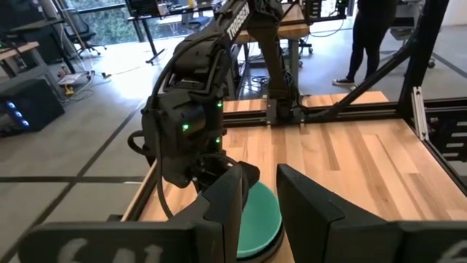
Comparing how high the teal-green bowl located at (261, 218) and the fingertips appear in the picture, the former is lower.
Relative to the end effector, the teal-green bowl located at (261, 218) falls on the right.
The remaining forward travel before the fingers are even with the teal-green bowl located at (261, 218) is 10.2 in.
